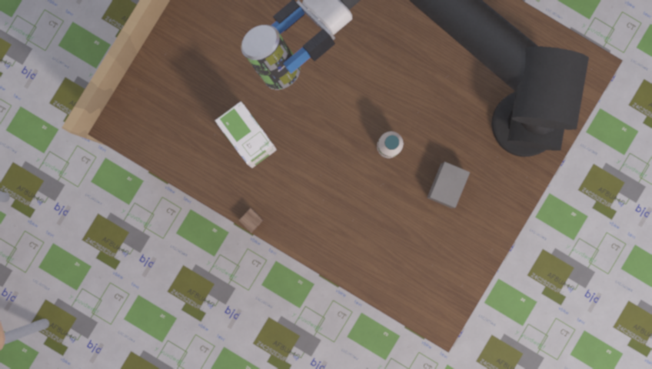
Out of the can @ (269, 56) and the bottle @ (390, 144), the one further from the camera is the bottle.
From the look of it, point (211, 99) is 229 cm from the camera.
Looking through the camera, the box @ (245, 134) is about 211 cm away.
The range from the camera to the cube @ (251, 220) is 224 cm.
